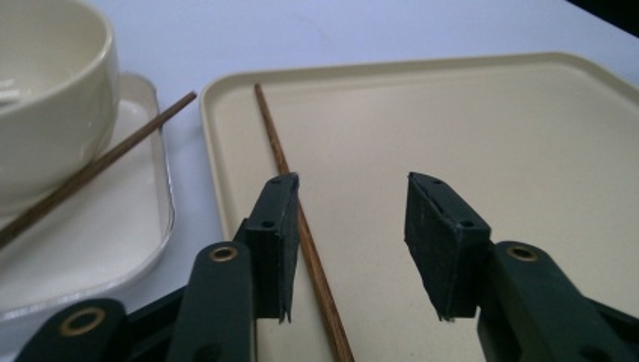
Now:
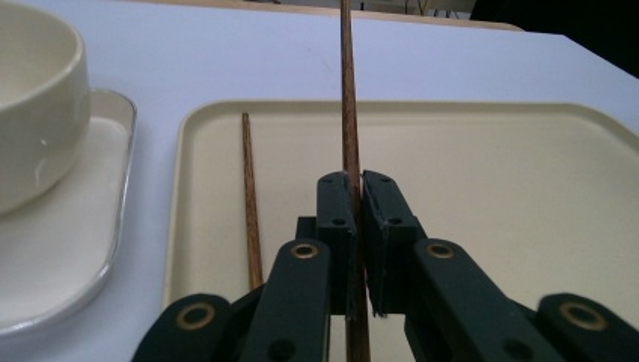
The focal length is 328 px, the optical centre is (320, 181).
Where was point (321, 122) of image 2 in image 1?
[329, 88]
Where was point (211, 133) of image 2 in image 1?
[228, 106]
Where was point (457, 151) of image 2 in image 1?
[459, 105]
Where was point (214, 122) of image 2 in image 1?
[229, 95]
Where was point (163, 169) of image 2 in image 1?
[190, 144]
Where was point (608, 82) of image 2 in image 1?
[588, 30]
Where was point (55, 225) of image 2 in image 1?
[103, 203]
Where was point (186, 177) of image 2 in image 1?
[215, 148]
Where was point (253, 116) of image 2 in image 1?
[265, 87]
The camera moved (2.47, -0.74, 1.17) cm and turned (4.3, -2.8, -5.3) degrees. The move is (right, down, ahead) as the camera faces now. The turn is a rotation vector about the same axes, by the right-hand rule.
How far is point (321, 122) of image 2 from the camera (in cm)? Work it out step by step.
In image 1: (329, 88)
Lens distortion: small
With the camera's turn undone = (329, 88) rotated by (-4.3, 2.8, 5.3) degrees = (352, 116)
Shift in x = 352 - 321 = 31 px
Pixels from centre = 352 - 320 = 32 px
Depth = (focal length * move right - pixels from centre * move ahead) / shift = (328 * 2.47 - 32 * 1.17) / 31 = (810.16 - 37.44) / 31 = 772.72 / 31 = 24.9 cm
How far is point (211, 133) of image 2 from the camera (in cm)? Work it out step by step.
In image 1: (228, 106)
Lens distortion: small
With the camera's turn undone = (228, 106) rotated by (-4.3, 2.8, 5.3) degrees = (252, 125)
Shift in x = 252 - 211 = 41 px
Pixels from centre = 252 - 320 = -68 px
Depth = (focal length * move right - pixels from centre * move ahead) / shift = (328 * 2.47 - (-68) * 1.17) / 41 = (810.16 - (-79.56)) / 41 = 889.72 / 41 = 21.7 cm
